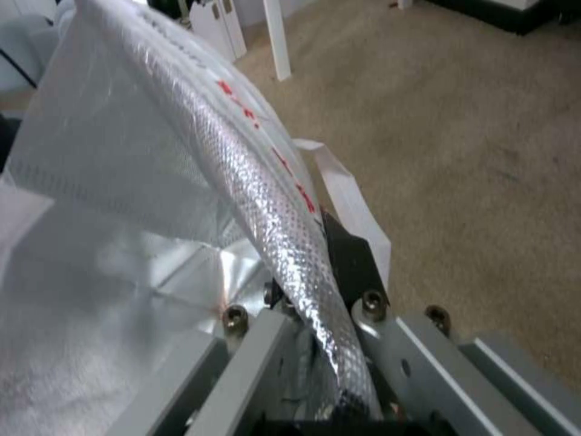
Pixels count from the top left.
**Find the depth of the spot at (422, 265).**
53.8 cm

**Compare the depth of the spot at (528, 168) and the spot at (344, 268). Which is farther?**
The spot at (528, 168)

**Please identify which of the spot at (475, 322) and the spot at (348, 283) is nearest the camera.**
The spot at (348, 283)

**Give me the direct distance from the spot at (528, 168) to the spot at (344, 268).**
67.8 cm

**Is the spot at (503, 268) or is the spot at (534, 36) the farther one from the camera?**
The spot at (534, 36)

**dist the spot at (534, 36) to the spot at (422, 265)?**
68.2 cm

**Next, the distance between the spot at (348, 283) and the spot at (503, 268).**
52.3 cm

